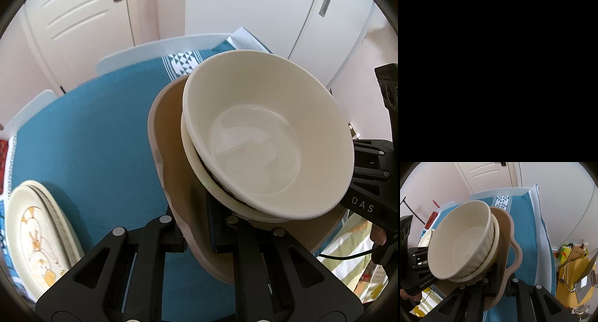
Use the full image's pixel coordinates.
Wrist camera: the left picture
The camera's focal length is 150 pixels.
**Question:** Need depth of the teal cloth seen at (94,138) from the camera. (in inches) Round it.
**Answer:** Roughly 8 in.

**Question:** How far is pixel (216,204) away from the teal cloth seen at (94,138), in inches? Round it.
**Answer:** I get 8 in.

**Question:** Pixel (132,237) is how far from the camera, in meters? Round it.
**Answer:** The camera is 0.07 m from pixel (132,237).

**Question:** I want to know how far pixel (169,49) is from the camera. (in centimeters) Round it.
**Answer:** 25 cm, roughly.

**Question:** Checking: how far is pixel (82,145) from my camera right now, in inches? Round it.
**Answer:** Roughly 7 in from the viewpoint.

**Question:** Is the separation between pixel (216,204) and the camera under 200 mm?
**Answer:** Yes.

